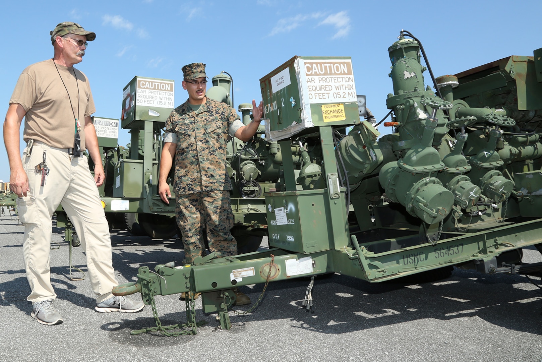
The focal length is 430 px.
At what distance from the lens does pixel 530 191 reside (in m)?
3.96

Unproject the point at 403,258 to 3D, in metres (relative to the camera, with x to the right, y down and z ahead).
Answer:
(0.95, 0.56, 3.07)

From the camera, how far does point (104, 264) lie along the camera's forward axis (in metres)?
3.53

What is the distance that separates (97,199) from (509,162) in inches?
157

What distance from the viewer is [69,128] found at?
3514 mm

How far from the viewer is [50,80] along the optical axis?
3.42 meters

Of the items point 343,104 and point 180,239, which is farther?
point 180,239

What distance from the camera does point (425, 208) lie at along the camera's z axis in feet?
10.5

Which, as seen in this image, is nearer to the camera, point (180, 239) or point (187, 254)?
point (187, 254)

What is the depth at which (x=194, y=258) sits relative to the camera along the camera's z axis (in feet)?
11.1

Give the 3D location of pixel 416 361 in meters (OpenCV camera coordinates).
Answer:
(0.88, 1.09, 2.59)

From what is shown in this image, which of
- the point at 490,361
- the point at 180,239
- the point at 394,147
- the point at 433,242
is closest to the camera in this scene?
the point at 490,361

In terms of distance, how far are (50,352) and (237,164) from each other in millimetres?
4634

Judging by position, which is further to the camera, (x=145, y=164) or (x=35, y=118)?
(x=145, y=164)

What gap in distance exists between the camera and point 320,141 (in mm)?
3346

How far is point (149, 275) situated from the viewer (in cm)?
297

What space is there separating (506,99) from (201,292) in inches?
147

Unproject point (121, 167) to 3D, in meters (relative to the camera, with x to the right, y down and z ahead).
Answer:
(-2.26, -0.21, 6.50)

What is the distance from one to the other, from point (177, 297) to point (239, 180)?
9.98 ft

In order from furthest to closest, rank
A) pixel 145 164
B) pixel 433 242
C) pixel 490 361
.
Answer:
pixel 145 164, pixel 433 242, pixel 490 361

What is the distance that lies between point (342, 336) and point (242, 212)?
10.9 ft

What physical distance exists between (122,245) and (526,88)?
769 cm

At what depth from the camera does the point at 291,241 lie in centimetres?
341
